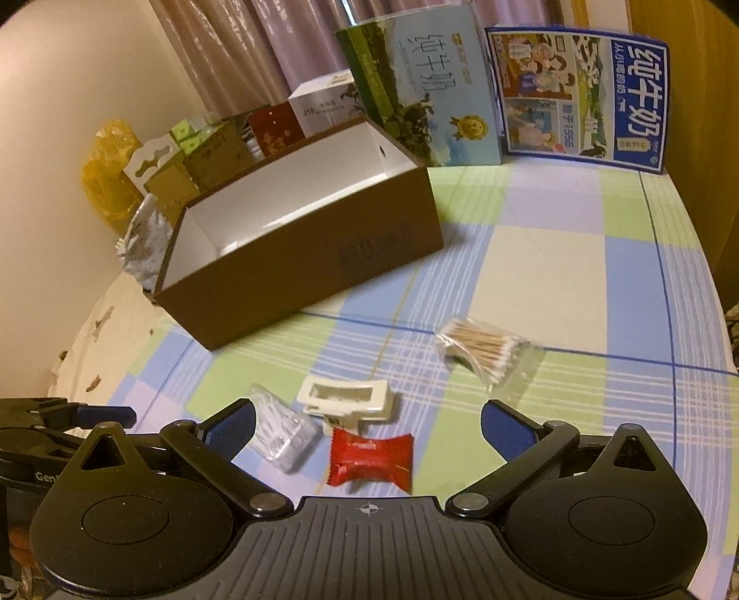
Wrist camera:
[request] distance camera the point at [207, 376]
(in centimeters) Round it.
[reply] Depth: 41 centimeters.
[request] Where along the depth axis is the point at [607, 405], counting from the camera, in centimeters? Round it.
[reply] Roughly 24 centimeters from the viewpoint.
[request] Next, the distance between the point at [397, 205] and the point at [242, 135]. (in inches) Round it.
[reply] My estimate is 52 inches.
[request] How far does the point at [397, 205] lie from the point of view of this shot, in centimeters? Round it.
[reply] Around 35 centimeters.
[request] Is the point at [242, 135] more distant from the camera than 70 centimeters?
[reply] Yep.
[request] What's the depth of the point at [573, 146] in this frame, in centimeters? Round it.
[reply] That's 43 centimeters.
